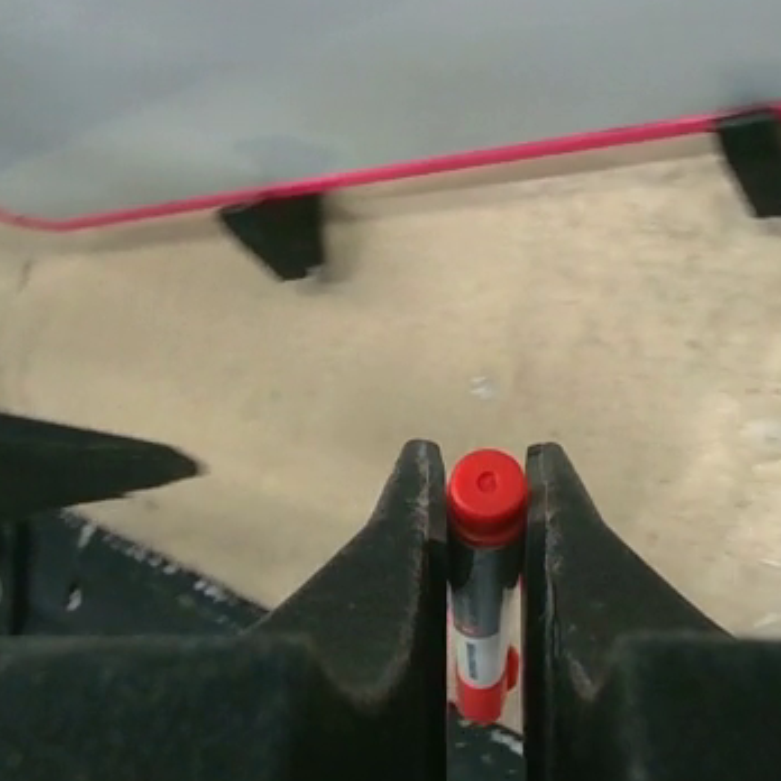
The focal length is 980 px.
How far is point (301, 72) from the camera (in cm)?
21.6
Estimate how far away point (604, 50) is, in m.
0.187
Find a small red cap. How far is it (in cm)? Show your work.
Position in the image: (485, 476)
Endpoints: (487, 449), (487, 544)
Apparent size = 544 - 449 = 95 px
True size ≈ 1.1 cm
Depth = focal length * true size / apparent size = 980 * 1.1 / 95 = 11.3 cm
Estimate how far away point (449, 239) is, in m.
0.275
